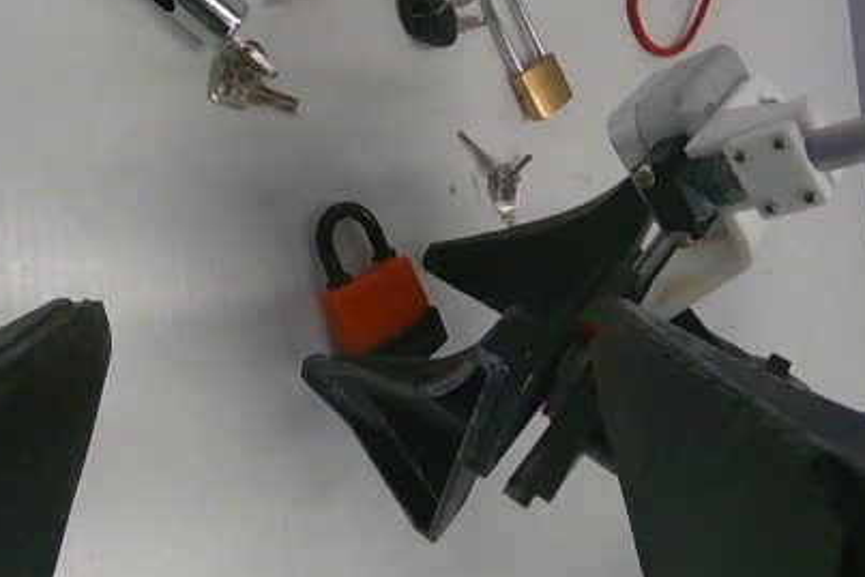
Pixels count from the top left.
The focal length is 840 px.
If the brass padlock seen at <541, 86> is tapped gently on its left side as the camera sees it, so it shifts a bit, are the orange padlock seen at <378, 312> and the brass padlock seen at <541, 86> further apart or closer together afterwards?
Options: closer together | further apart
further apart
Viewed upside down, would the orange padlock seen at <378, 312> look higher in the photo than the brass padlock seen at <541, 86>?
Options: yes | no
yes
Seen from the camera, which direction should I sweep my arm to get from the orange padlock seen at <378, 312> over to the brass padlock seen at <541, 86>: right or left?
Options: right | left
right
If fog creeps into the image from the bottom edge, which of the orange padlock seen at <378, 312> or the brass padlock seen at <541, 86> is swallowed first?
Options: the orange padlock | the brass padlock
the orange padlock
